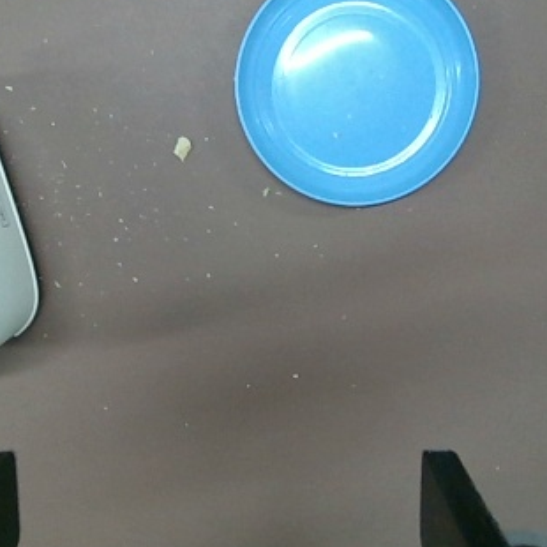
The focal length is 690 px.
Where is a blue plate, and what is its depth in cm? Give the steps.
Position in the image: (359, 62)
Edge pixels: (248, 137), (467, 27)
Size in the image = √((467 − 248)² + (137 − 27)²) = 245 px
Physical size ≈ 19.9 cm
Depth = focal length × physical size ÷ size in the image = 690 × 19.9 ÷ 245 = 56.0 cm
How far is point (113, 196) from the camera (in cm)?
59.7
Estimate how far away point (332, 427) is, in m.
0.619
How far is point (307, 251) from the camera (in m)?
0.599
